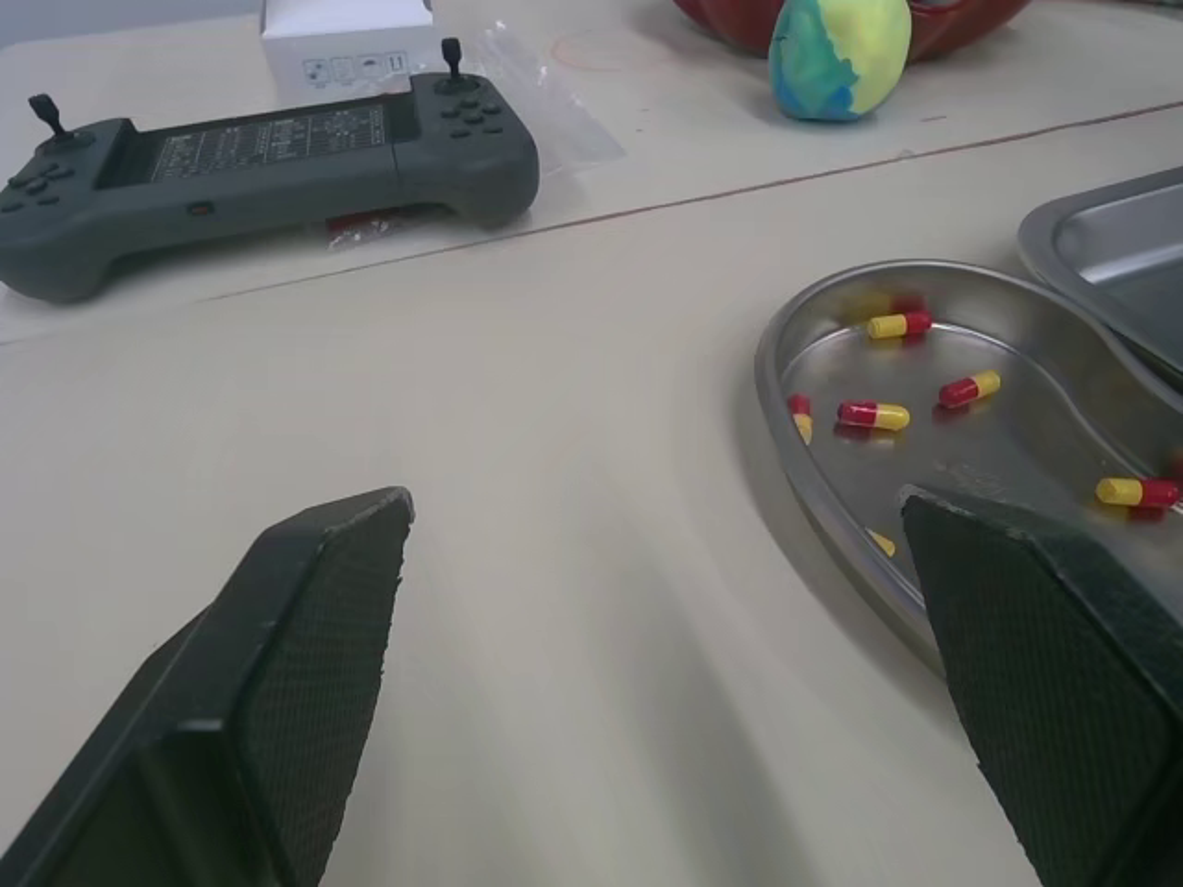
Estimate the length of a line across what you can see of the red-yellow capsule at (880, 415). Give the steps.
Real span: about 2.1 cm
Edge pixels: (838, 410), (907, 419)
Span in the image = sqrt((907 - 838)^2 + (419 - 410)^2) = 70 px
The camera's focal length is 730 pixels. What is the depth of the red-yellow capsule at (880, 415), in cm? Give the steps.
Distance = focal length * real span / span in the image = 730 * 2.1 / 70 = 21.9 cm
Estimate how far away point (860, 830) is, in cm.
13.8
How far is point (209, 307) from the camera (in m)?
0.280
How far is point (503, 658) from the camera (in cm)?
16.6
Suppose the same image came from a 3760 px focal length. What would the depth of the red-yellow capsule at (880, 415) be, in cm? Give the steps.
Distance = focal length * real span / span in the image = 3760 * 2.1 / 70 = 112.8 cm
